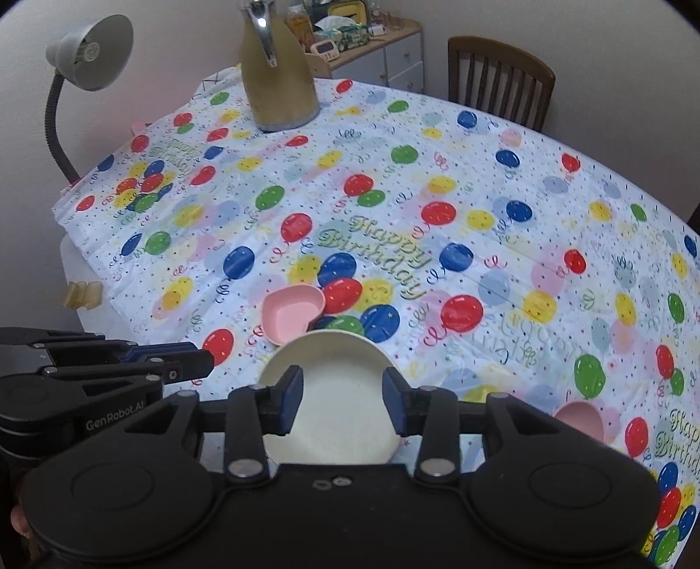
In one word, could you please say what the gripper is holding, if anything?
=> Nothing
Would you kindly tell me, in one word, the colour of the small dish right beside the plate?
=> Pink
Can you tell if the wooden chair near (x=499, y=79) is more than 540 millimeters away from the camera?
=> yes
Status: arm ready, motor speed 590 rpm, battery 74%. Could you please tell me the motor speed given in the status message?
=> 590 rpm
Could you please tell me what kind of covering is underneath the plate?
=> A balloon-patterned tablecloth
